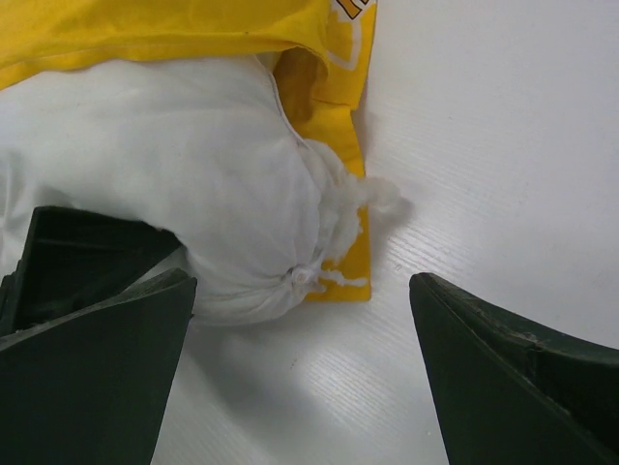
the surface at column 557, row 321 or the surface at column 107, row 307 in front - the surface at column 107, row 307
viewer distance to the surface at column 310, row 197 - 22.9 centimeters
the surface at column 515, row 259 vs the surface at column 203, row 120 depth delta - 5.2 centimeters
the surface at column 107, row 307 ↔ the surface at column 203, row 120 distance - 14.0 centimeters
the surface at column 518, row 141 depth estimate - 27.8 centimeters
